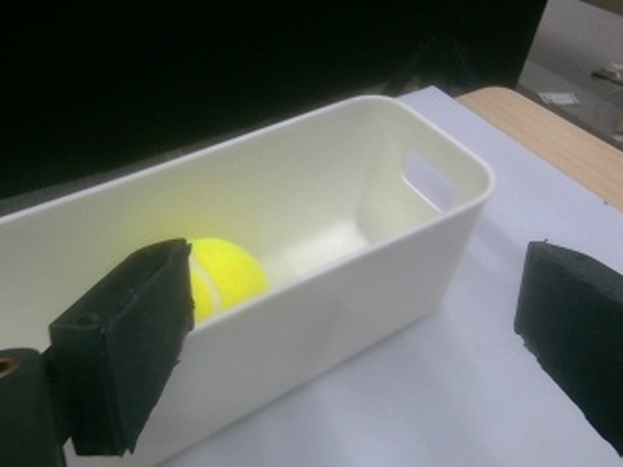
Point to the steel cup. No steel cup in this image.
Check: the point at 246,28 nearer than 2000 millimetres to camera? Yes.
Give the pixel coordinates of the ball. 226,275
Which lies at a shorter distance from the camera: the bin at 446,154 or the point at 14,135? The bin at 446,154.
